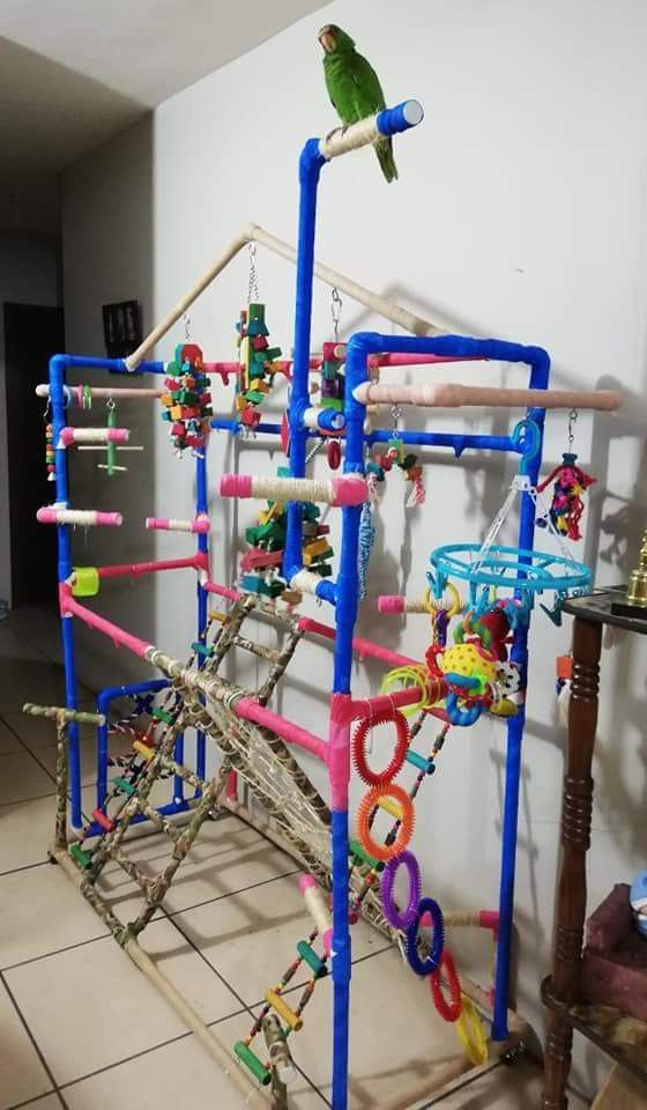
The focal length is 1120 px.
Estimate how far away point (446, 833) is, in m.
2.228
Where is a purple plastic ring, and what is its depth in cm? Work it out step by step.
Pixel: (414, 890)
Edges: (399, 927), (404, 851)
Apparent size = sqrt((404 - 399)**2 + (927 - 851)**2) = 76 px
Real size ~ 12.5 cm
Distance from the camera = focal length * real size / apparent size = 1120 * 12.5 / 76 = 184.2 cm
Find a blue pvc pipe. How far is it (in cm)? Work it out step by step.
Pixel: (515, 737)
Edges: (497, 1037), (538, 362)
Apparent size = sqrt((538 - 497)**2 + (1037 - 362)**2) = 676 px
Real size ~ 114.2 cm
Distance from the camera = focal length * real size / apparent size = 1120 * 114.2 / 676 = 189.2 cm
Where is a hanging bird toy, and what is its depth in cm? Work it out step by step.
Pixel: (566, 490)
Edges: (563, 534), (573, 409)
Apparent size = sqrt((573 - 563)**2 + (534 - 409)**2) = 125 px
Real size ~ 19.5 cm
Distance from the camera = focal length * real size / apparent size = 1120 * 19.5 / 125 = 174.7 cm
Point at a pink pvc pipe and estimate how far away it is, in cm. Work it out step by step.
Pixel: (358, 644)
Edges: (299, 621), (417, 665)
Apparent size = sqrt((417 - 299)**2 + (665 - 621)**2) = 126 px
Real size ~ 24.0 cm
Distance from the camera = focal length * real size / apparent size = 1120 * 24.0 / 126 = 213.3 cm
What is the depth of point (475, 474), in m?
2.086
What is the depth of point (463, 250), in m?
2.048
